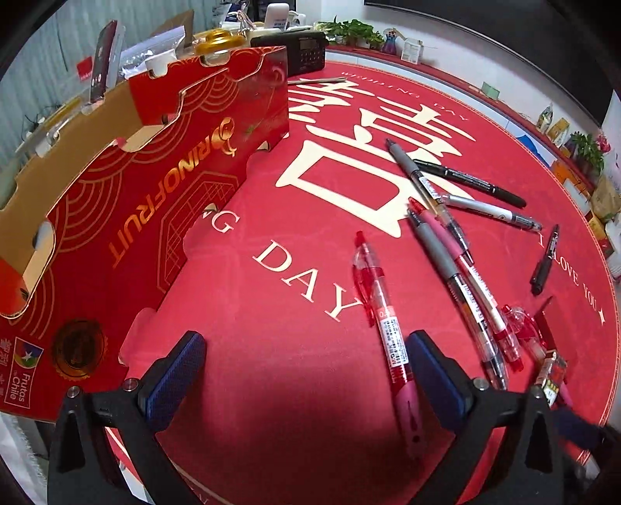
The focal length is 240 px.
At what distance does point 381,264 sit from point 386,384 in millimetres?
68

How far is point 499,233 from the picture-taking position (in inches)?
5.95

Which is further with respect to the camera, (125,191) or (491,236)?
(491,236)

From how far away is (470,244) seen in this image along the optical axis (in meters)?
0.144

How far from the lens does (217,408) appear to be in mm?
96

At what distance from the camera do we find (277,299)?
0.126 metres

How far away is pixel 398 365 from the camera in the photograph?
0.331ft

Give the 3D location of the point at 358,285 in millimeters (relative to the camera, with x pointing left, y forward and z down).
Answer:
(-30, 130, 11)

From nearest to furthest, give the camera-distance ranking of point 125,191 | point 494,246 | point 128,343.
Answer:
point 125,191, point 128,343, point 494,246

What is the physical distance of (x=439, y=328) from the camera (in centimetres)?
11.6

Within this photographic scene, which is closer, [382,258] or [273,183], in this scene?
[382,258]

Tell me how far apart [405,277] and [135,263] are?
0.481ft

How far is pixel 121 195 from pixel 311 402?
125 millimetres

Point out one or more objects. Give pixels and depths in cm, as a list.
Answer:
- red fruit box [163,202]: 10.1 cm
- red pen [382,310]: 11.6 cm

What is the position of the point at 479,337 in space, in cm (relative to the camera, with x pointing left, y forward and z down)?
(-10.0, 10.5, 4.1)

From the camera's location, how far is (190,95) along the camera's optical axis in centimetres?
8.4

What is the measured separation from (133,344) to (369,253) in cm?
14.9

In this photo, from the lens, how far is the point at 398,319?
11.9cm
